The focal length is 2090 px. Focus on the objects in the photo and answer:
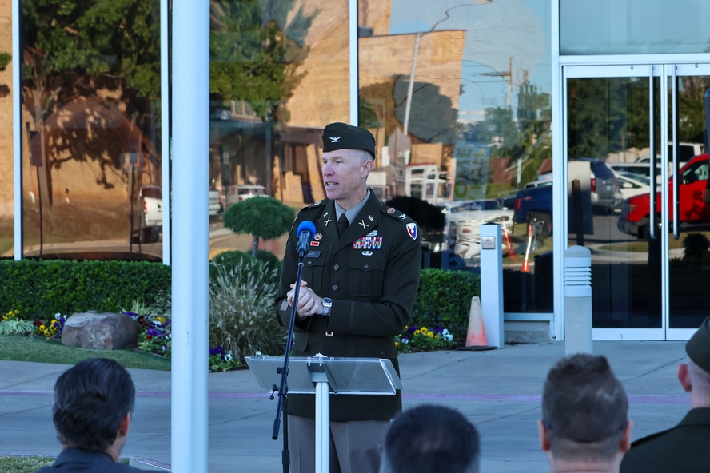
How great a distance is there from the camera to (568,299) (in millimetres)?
12633

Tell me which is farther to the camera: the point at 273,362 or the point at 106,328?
the point at 106,328

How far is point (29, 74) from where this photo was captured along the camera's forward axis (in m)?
29.2

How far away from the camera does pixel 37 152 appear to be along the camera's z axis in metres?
29.0

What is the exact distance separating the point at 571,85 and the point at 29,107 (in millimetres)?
8001

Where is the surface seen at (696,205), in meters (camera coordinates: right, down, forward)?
(4.06, -0.37, 24.91)

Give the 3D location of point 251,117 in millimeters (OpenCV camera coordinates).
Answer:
(-1369, -1580, 27631)

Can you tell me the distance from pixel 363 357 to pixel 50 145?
69.0 feet

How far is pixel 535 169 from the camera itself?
25.8 meters

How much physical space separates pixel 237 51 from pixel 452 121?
10.7ft

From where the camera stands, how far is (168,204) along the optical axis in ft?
92.4

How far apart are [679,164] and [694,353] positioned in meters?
19.1

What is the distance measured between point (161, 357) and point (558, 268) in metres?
5.28

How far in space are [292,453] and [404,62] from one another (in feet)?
58.8

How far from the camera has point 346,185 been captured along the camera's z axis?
8.91 metres

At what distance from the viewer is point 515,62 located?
26.1 metres

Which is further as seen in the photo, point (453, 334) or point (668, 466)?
point (453, 334)

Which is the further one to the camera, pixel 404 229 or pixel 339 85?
pixel 339 85

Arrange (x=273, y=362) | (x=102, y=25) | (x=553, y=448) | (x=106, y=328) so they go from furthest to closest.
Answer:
(x=102, y=25), (x=106, y=328), (x=273, y=362), (x=553, y=448)

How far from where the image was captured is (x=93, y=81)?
28.7 metres

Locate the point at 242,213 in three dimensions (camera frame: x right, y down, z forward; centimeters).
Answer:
(-132, -27, 2463)

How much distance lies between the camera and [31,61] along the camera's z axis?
29.2 m

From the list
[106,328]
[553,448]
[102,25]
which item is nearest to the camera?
[553,448]
